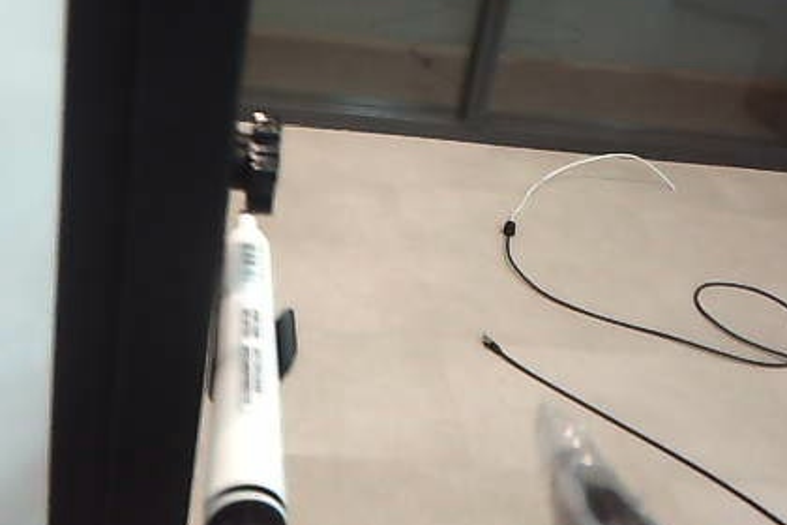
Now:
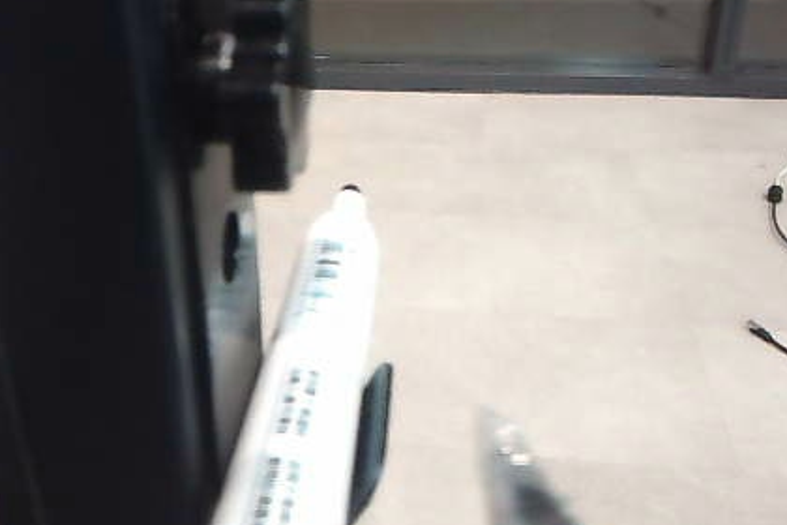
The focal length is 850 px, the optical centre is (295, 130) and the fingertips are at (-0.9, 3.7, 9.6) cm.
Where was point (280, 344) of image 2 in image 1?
[231, 297]
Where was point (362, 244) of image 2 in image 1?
[263, 246]
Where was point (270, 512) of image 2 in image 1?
[250, 367]
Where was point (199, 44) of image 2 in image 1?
[237, 141]
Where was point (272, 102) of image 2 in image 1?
[272, 176]
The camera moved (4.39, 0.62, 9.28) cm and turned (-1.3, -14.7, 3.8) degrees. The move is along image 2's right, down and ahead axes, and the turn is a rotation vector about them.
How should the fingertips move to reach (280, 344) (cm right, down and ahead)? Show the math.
Match in image 1: (231, 297)
Lens distortion: small
Without the rotation = (231, 297) rotated by (1.3, 14.7, -3.8) degrees = (461, 276)
Shift in x = 461 - 280 = 181 px
Pixels from centre = 461 - 295 = 166 px
Depth = (focal length × move right - pixels from centre × move ahead) / shift = (850 × 4.39 - 166 × 9.28) / 181 = (3731.5 - 1540.48) / 181 = 2191.02 / 181 = 12.1 cm
Right of the camera = (x - centre x) × depth / focal length = (280 - 295) × 12.1 / 850 = -0.2 cm
Down from the camera = (y - centre y) × depth / focal length = (344 - 130) × 12.1 / 850 = 3.0 cm
From the fingertips = (right, down, depth) - fingertips = (-0.2, 3.0, 12.1) - (-0.9, 3.7, 9.6) = (0.7, -0.7, 2.5) cm
Between the fingers? no
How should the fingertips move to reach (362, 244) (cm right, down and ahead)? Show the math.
Match in image 1: (263, 246)
Lens distortion: small
Without the rotation = (263, 246) rotated by (1.3, 14.7, -3.8) degrees = (491, 223)
Shift in x = 491 - 362 = 129 px
Pixels from centre = 491 - 295 = 196 px
Depth = (focal length × move right - pixels from centre × move ahead) / shift = (850 × 4.39 - 196 × 9.28) / 129 = (3731.5 - 1818.88) / 129 = 1912.62 / 129 = 14.8 cm
Right of the camera = (x - centre x) × depth / focal length = (362 - 295) × 14.8 / 850 = 1.2 cm
Down from the camera = (y - centre y) × depth / focal length = (244 - 130) × 14.8 / 850 = 2.0 cm
From the fingertips = (right, down, depth) - fingertips = (1.2, 2.0, 14.8) - (-0.9, 3.7, 9.6) = (2.1, -1.7, 5.2) cm
Between the fingers? no
